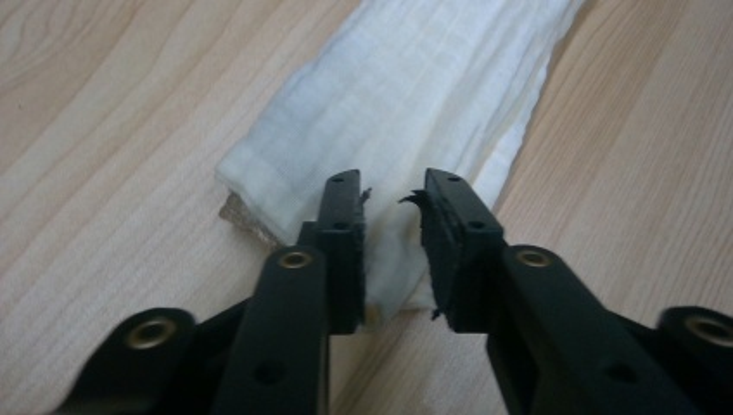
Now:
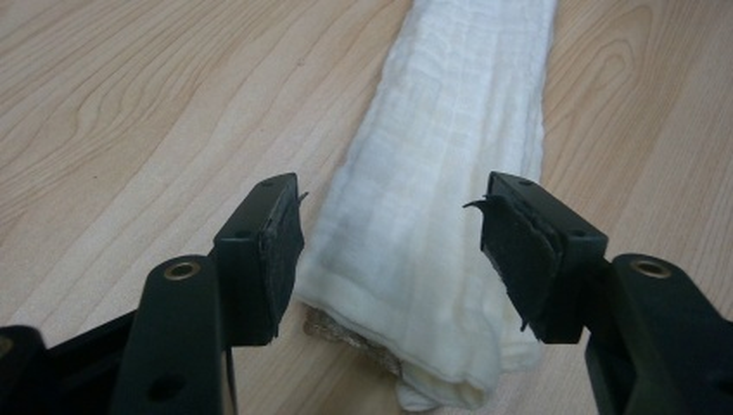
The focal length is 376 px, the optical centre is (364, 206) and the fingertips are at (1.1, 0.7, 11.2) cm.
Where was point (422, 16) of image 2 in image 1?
out of view
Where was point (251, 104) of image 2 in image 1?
[203, 25]
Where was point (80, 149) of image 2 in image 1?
[2, 76]
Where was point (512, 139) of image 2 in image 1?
[500, 68]
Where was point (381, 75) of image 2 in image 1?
out of view
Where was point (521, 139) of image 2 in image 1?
[510, 70]
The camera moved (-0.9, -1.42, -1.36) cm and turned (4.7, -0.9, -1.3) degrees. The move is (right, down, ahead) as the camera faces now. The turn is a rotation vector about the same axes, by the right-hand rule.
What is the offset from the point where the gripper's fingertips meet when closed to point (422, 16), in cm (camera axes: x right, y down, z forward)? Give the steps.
Match in image 1: out of view, so can't triangulate
Depth by eye ≈ 18.3 cm
Right of the camera ≈ 2.8 cm
Down from the camera ≈ -9.4 cm
Offset = (right, down, depth) − fingertips = (2.8, -9.4, 18.3) − (1.1, 0.7, 11.2) = (1.7, -10.1, 7.1) cm
Is that point where the fingertips would close? no
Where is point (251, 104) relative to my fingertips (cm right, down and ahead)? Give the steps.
Match in image 1: (203, 25)
Lens distortion: small
Without the rotation = (203, 25) rotated by (-4.7, 0.9, 1.3) degrees = (219, 59)
Parallax in y = 59 − 104 = -45 px
Pixels from centre = 59 − 206 = -147 px
Depth = (focal length × move down − pixels from centre × move ahead) ÷ parallax = (376 × (-1.42) − (-147) × (-1.36)) ÷ (-45) = (-533.92 − 199.92) ÷ (-45) = -733.84 ÷ (-45) = 16.3 cm
Right of the camera = (x − centre x) × depth ÷ focal length = (251 − 364) × 16.3 ÷ 376 = -4.9 cm
Down from the camera = (y − centre y) × depth ÷ focal length = (104 − 206) × 16.3 ÷ 376 = -4.4 cm
Offset = (right, down, depth) − fingertips = (-4.9, -4.4, 16.3) − (1.1, 0.7, 11.2) = (-6.0, -5.1, 5.1) cm
Is that point where the fingertips would close? no
